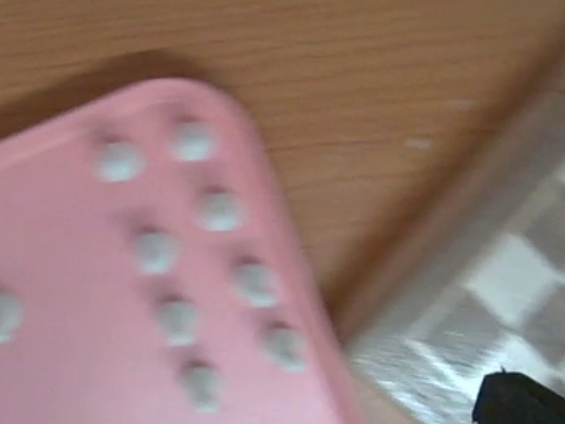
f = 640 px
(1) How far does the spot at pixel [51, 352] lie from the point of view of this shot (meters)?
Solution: 0.261
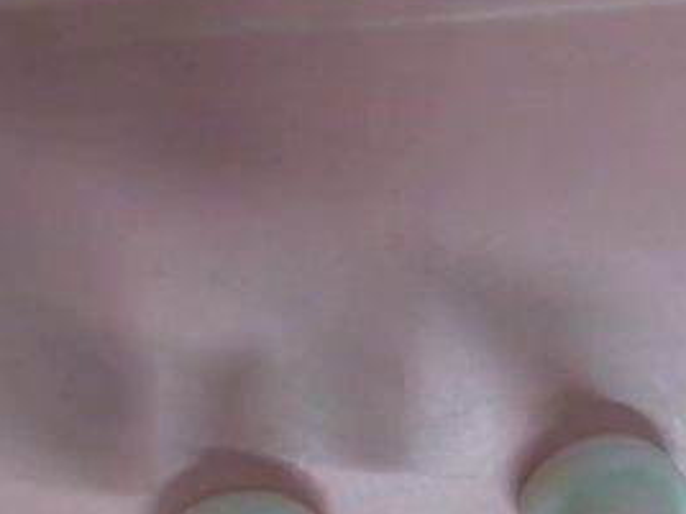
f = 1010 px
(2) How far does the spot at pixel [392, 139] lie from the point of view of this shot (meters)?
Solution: 0.089
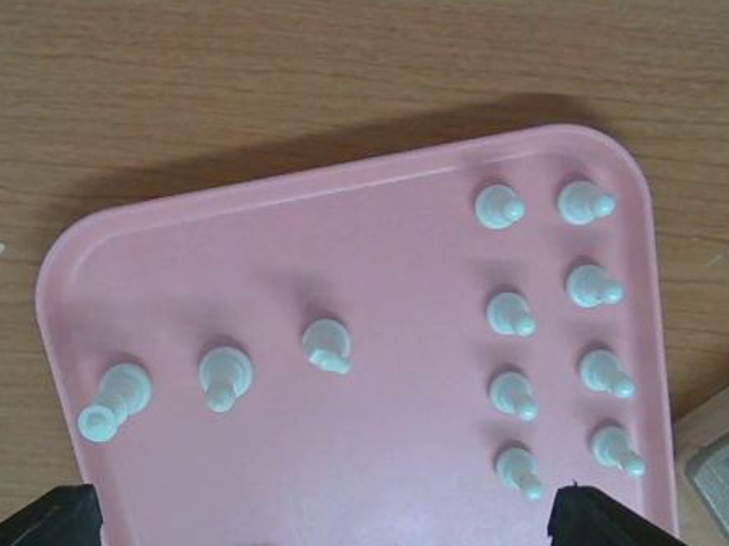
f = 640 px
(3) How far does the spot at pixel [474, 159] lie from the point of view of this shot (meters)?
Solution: 0.234
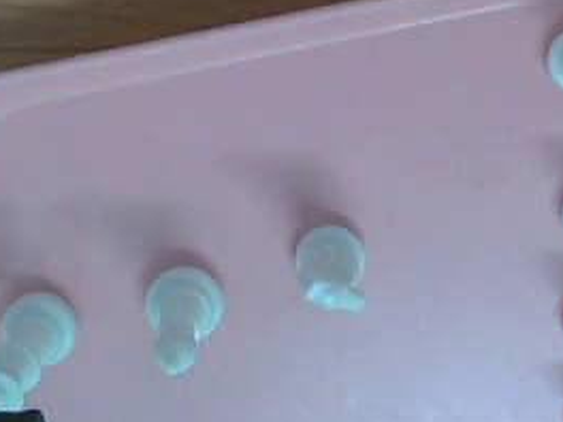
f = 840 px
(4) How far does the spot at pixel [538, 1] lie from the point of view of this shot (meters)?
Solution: 0.197
